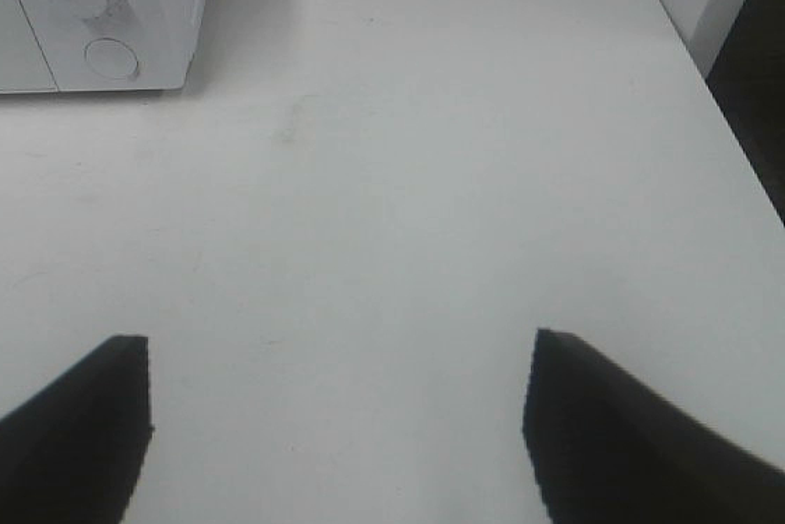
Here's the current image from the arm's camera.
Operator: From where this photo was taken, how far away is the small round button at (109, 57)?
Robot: approx. 493 mm
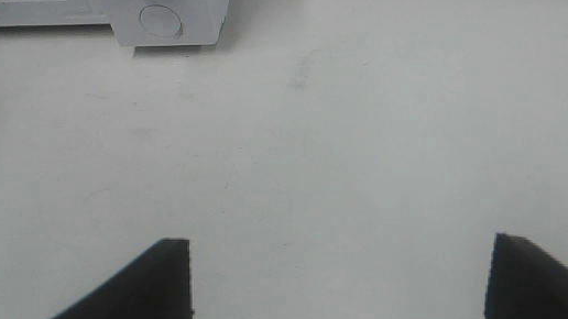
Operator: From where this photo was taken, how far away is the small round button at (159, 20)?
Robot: approx. 493 mm
